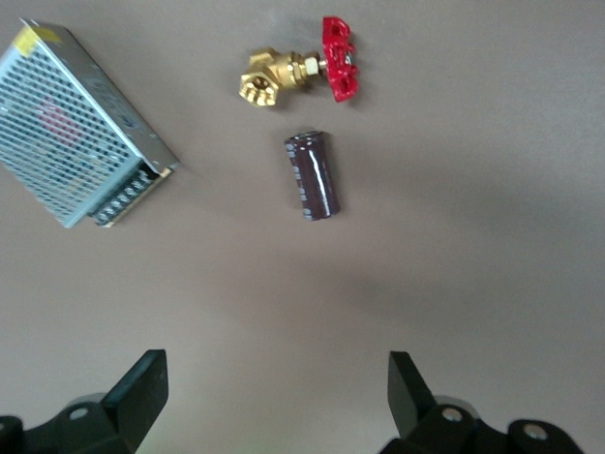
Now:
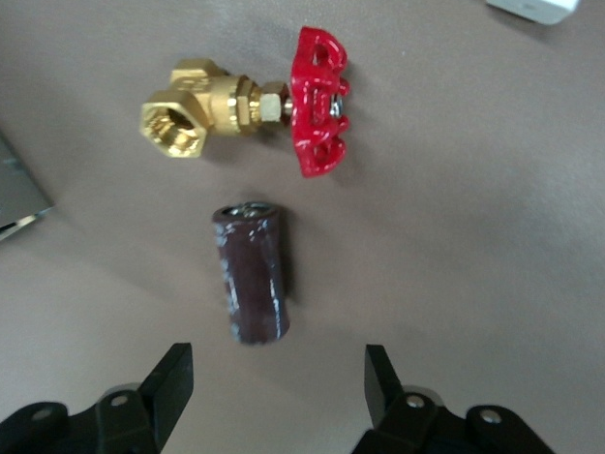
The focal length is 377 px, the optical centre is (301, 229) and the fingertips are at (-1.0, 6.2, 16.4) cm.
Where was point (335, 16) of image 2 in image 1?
[339, 7]
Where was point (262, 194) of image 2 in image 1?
[311, 127]
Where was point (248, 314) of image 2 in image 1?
[313, 200]
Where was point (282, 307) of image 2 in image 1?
[333, 194]
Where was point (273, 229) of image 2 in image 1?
[321, 143]
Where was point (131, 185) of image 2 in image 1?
[229, 137]
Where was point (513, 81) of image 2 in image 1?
[454, 24]
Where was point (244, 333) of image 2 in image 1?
[312, 213]
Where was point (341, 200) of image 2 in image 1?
[360, 120]
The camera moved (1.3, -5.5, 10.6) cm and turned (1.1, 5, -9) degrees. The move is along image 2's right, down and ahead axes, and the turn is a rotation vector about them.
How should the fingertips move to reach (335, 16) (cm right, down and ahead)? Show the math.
Match in image 1: (339, 7)
Lens distortion: small
Corrected for the turn = (339, 7) rotated by (-1.1, -5, 9) degrees = (339, 24)
Shift in y = 24 - 16 = 8 px, too small to triangulate
Depth by eye ~ 14.9 cm
Right of the camera = (x - centre x) * depth / focal length = (335 - 301) * 14.9 / 377 = 1.3 cm
Down from the camera = (y - centre y) * depth / focal length = (16 - 229) * 14.9 / 377 = -8.4 cm
Offset = (right, down, depth) - fingertips = (1.3, -8.4, 14.9) - (-1.0, 6.2, 16.4) = (2.3, -14.6, -1.5) cm
Between the fingers? no
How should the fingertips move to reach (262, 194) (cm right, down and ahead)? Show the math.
Match in image 1: (311, 127)
Lens distortion: small
Corrected for the turn = (311, 127) rotated by (-1.1, -5, 9) degrees = (293, 135)
Shift in y = 135 - 194 = -59 px
Pixels from centre = 135 - 229 = -94 px
Depth = (focal length * move down - pixels from centre * move ahead) / shift = (377 * (-5.5) - (-94) * 10.6) / (-59) = (-2073.5 - (-996.4)) / (-59) = -1077.1 / (-59) = 18.3 cm
Right of the camera = (x - centre x) * depth / focal length = (262 - 301) * 18.3 / 377 = -1.9 cm
Down from the camera = (y - centre y) * depth / focal length = (194 - 229) * 18.3 / 377 = -1.7 cm
Offset = (right, down, depth) - fingertips = (-1.9, -1.7, 18.3) - (-1.0, 6.2, 16.4) = (-0.9, -7.9, 1.9) cm
Between the fingers? no
